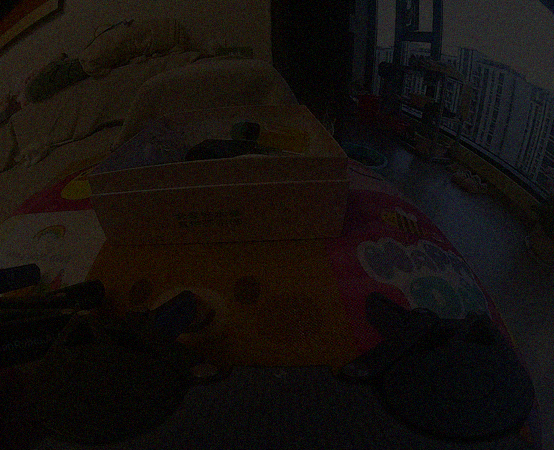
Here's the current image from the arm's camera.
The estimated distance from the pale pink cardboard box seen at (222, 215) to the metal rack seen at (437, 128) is 2056 mm.
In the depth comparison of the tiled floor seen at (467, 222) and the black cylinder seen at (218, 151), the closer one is the black cylinder.
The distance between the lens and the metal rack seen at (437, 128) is 1600 mm.
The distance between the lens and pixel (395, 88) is 2175 mm.
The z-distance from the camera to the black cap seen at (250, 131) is 275 mm.
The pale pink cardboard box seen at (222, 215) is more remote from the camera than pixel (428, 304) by 32 mm.
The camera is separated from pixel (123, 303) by 150 mm.
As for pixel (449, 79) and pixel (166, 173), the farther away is pixel (449, 79).
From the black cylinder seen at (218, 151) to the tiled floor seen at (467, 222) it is 1449 mm.
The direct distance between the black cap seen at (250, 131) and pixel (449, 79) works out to 2036 mm.
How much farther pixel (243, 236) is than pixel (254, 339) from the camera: 59 mm.
